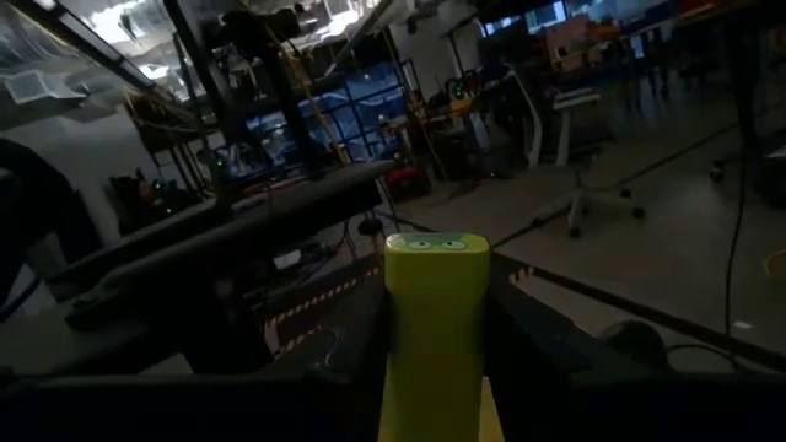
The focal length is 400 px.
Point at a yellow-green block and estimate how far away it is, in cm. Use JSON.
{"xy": [435, 262], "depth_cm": 9.1}
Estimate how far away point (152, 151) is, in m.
4.594
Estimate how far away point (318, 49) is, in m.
5.263
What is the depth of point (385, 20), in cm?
511.5
